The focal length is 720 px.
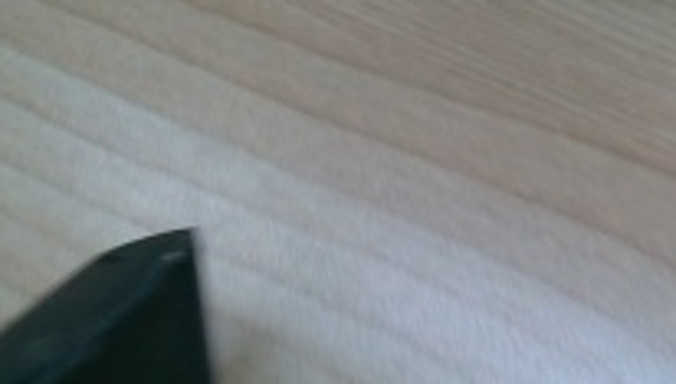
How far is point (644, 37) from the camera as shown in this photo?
11.7cm

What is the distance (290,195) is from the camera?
114 millimetres

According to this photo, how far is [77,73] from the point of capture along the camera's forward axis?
13.3cm

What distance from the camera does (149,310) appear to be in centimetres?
7.6

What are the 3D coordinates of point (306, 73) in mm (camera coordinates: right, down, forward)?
(-5, -20, 125)

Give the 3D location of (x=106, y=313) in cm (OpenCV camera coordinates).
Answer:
(-2.1, 1.2, 7.2)

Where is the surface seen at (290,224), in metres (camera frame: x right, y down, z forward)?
(-0.007, 0.005, 0.111)

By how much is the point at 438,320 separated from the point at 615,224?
0.100 ft

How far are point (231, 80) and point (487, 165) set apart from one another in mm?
46

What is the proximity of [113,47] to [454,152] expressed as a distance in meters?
0.063

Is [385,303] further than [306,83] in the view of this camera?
No

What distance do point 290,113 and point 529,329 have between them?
53 millimetres

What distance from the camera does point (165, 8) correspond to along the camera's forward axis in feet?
0.448

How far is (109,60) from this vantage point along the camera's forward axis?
0.133m

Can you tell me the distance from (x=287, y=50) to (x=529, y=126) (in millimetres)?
44

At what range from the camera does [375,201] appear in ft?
0.364

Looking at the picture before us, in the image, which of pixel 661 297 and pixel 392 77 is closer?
pixel 661 297

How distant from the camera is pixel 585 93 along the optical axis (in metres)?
0.114

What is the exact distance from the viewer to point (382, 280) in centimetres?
10.5
